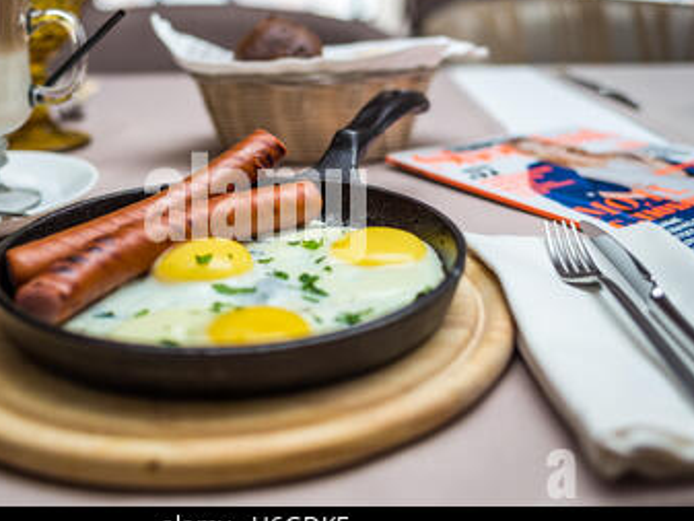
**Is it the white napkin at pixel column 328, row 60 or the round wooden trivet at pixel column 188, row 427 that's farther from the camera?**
white napkin

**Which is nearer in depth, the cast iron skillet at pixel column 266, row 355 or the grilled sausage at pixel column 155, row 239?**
cast iron skillet

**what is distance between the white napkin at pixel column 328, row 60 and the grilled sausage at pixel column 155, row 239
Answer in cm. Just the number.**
28.9

